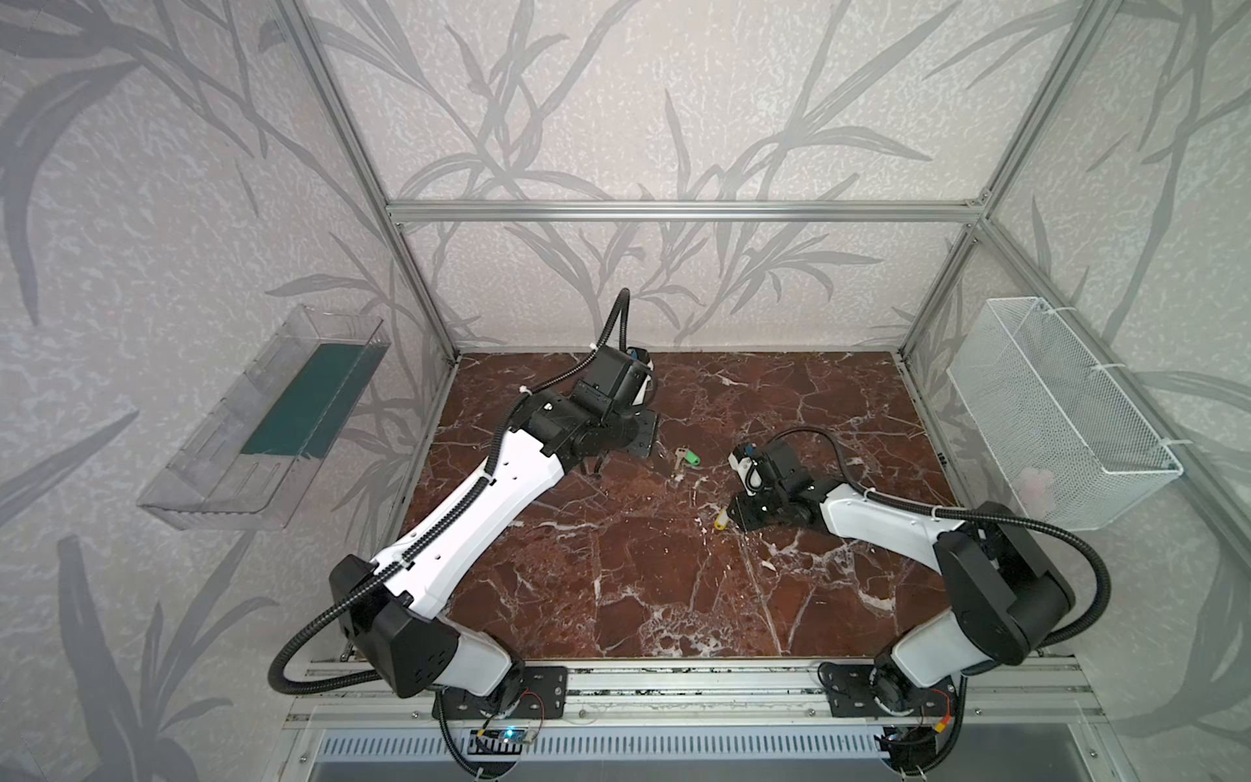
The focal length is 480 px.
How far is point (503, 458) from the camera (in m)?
0.473
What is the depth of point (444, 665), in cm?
46.8
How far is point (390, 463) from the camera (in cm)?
102.1
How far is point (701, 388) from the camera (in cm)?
116.6
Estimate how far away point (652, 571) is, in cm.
88.5
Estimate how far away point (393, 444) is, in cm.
102.8
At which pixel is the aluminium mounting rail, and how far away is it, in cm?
(533, 689), 76.0 cm
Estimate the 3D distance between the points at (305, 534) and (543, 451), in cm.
57.4
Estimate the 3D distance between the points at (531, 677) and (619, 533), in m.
0.276
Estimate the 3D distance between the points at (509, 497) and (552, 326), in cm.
81.5
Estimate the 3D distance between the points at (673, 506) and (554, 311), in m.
0.563
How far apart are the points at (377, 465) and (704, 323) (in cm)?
80.0
